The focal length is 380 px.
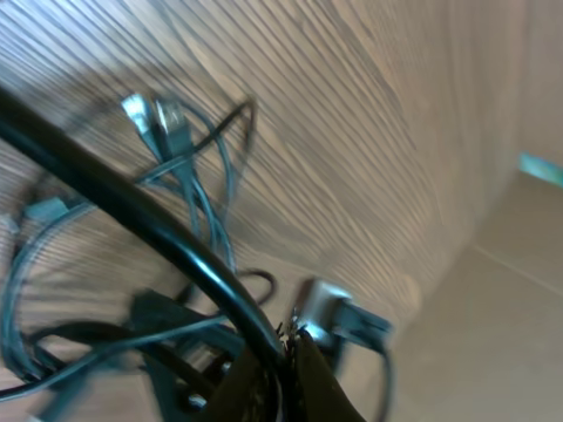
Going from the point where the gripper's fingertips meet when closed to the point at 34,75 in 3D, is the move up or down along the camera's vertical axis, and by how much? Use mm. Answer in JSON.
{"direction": "up", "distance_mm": 98}

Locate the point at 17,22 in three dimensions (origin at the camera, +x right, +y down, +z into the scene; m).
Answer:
(-0.115, -0.082, 0.166)

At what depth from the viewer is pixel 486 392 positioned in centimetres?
75.9

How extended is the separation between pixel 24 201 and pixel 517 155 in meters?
0.904

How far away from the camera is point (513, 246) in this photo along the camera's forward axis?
0.821 metres

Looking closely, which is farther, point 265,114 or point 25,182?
point 265,114

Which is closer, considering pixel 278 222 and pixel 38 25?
pixel 38 25

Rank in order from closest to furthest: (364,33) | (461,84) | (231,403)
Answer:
(231,403) → (364,33) → (461,84)

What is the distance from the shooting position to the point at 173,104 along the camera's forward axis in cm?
23.3

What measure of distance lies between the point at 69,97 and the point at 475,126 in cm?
55.9

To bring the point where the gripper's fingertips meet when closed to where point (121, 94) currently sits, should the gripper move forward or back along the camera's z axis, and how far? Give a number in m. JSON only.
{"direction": "forward", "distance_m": 0.115}

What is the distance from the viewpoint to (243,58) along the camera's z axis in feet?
0.821

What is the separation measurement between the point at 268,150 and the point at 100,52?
143 mm

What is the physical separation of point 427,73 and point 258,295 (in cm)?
30.1

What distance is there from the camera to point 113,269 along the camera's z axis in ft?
0.855

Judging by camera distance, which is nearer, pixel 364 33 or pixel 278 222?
pixel 364 33

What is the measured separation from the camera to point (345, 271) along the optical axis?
508mm

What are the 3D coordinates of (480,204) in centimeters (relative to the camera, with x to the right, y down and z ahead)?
(42.2, -1.4, 80.1)

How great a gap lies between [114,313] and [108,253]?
5.5cm

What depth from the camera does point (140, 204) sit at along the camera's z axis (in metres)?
0.062

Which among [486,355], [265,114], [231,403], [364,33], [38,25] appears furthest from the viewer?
[486,355]

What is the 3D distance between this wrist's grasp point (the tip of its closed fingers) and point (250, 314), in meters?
0.028

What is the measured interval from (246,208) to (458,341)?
70.1 cm

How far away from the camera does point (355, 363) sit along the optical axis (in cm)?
73.8

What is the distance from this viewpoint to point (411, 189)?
1.721 ft

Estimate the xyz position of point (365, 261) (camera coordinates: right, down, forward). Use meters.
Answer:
(0.119, 0.072, 0.541)

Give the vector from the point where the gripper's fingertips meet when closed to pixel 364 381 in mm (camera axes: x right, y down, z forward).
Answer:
(183, 345, 745)
